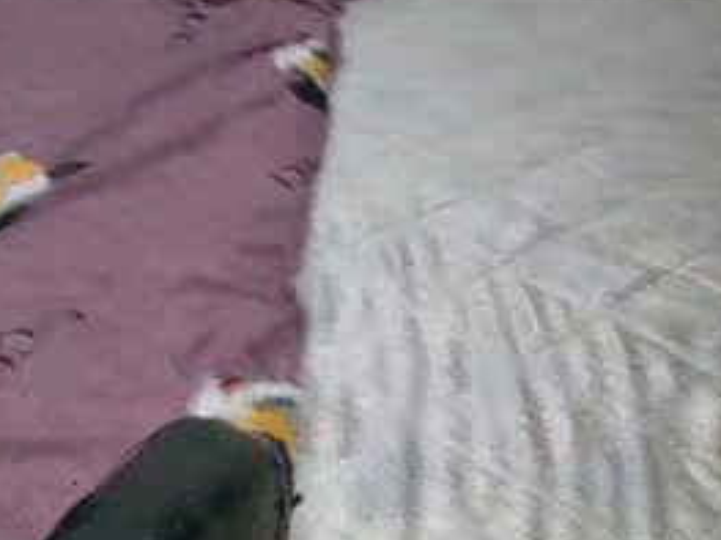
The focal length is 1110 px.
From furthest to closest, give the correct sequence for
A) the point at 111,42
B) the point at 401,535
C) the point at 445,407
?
the point at 111,42
the point at 445,407
the point at 401,535

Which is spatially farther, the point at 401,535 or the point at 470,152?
the point at 470,152

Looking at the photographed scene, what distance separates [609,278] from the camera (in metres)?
0.82

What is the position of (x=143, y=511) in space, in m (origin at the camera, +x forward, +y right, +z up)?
(0.077, -0.015, -0.016)

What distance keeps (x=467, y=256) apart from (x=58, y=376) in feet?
1.03

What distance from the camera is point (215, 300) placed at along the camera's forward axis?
734mm

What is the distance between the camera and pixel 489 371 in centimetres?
71.9

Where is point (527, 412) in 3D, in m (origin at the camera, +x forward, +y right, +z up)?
(0.683, 0.104, -0.089)

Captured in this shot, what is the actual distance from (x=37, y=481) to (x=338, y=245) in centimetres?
32.7

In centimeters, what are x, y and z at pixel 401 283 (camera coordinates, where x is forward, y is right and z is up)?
(80.1, 3.1, -1.1)

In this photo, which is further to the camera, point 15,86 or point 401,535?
point 15,86

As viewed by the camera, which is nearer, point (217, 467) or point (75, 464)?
point (217, 467)

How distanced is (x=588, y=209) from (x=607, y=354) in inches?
7.97

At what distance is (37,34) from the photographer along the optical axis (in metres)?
1.05

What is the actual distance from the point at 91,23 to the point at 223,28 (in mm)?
116

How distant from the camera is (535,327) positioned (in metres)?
0.76

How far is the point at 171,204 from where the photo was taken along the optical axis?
2.743 ft

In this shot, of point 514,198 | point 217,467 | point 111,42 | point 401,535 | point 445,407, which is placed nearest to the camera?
point 217,467

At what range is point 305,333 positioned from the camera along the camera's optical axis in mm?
745

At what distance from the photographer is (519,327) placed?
76.2 cm

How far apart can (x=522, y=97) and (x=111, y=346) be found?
0.55 meters

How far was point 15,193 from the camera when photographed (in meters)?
0.84

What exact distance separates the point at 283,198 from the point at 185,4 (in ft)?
1.13
